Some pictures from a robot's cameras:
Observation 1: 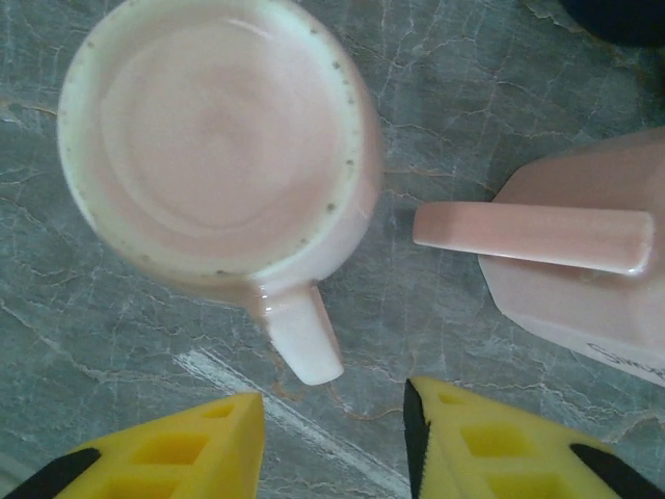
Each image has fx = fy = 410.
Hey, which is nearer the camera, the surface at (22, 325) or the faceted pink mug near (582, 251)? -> the faceted pink mug near (582, 251)
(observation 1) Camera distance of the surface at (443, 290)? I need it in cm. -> roughly 17.9 centimeters
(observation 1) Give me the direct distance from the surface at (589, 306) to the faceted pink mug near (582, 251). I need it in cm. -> roughly 2.4 centimeters
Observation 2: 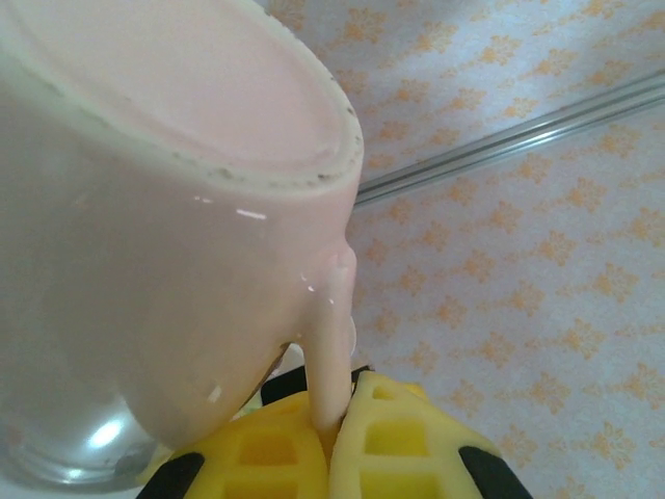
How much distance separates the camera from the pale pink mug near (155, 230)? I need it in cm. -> roughly 5.3 centimeters
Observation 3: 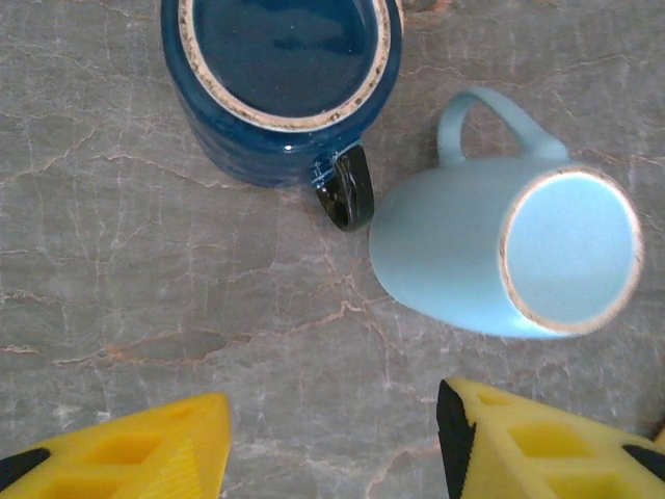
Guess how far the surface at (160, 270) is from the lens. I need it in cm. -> roughly 21.1 centimeters
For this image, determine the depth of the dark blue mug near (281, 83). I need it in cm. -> roughly 13.5 centimeters
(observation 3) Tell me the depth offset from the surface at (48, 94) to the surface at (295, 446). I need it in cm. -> roughly 3.0 centimeters
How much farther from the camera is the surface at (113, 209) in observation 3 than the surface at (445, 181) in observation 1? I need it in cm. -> 2.9 centimeters
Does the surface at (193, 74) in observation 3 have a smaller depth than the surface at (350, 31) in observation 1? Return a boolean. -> true
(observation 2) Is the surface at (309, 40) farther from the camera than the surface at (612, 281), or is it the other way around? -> the surface at (612, 281)
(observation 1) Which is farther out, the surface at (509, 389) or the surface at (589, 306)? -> the surface at (509, 389)
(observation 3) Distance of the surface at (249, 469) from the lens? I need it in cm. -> roughly 22.4 centimeters
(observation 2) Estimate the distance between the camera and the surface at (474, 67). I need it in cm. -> roughly 55.8 centimeters
